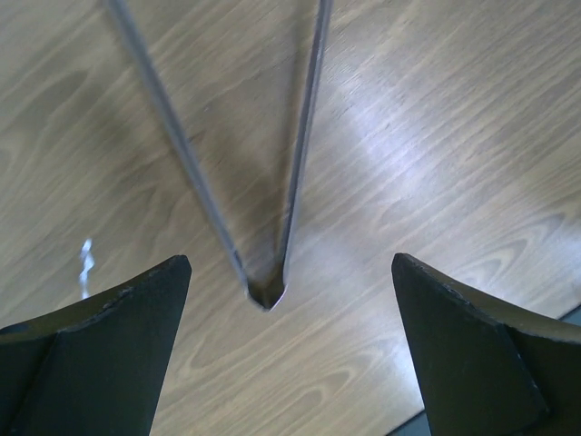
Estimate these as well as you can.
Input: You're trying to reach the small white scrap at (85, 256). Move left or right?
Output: I'm going with left.
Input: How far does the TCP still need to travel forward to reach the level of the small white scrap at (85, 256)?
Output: About 0.029 m along the axis.
